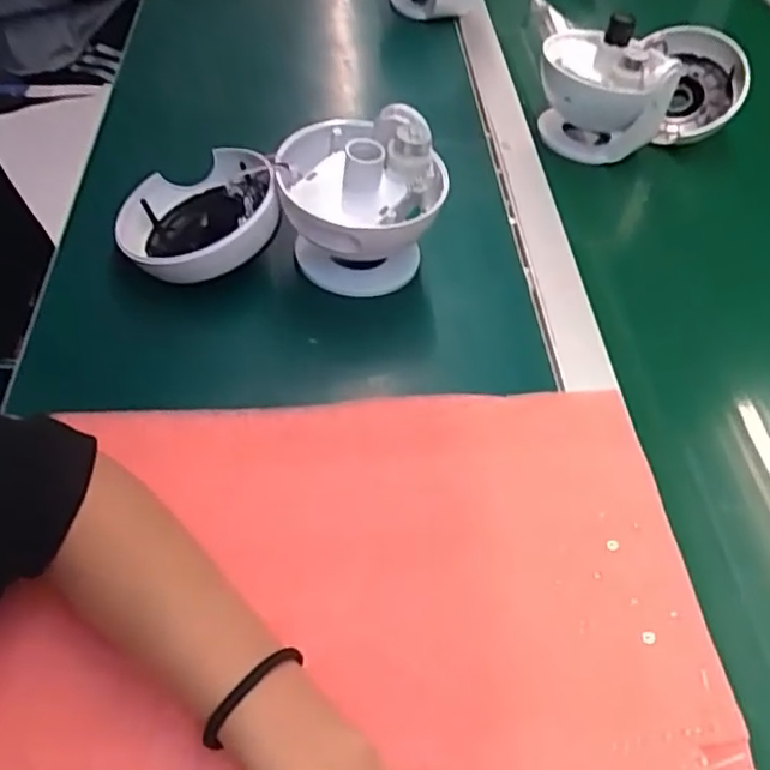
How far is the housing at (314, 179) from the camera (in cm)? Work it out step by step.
Endpoints: (122, 252), (447, 171)
Actual size ≈ 24.0 cm
Size in pixels = √((447 − 122)² + (252 − 171)²) = 335 px
Focal length ≈ 760 px
Distance from the camera = focal length × actual size / size in pixels = 760 × 24.0 / 335 = 54.4 cm
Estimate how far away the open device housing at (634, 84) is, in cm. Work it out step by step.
Endpoints: (541, 82), (750, 82)
Actual size ≈ 19.7 cm
Size in pixels = 750 − 541 = 209 px
Distance from the camera = focal length × actual size / size in pixels = 760 × 19.7 / 209 = 71.6 cm
